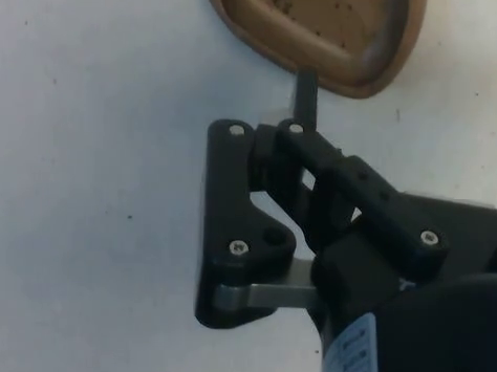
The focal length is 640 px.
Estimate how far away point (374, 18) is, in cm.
29.8
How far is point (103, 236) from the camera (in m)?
0.401
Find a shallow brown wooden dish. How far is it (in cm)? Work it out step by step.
Position in the image: (320, 9)
Opposite edges: (218, 14), (424, 14)
Size in the image = 424 - 218 = 206 px
Actual size ≈ 9.6 cm
Depth = focal length · actual size / size in the image = 640 · 9.6 / 206 = 29.8 cm
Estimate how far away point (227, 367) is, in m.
0.471
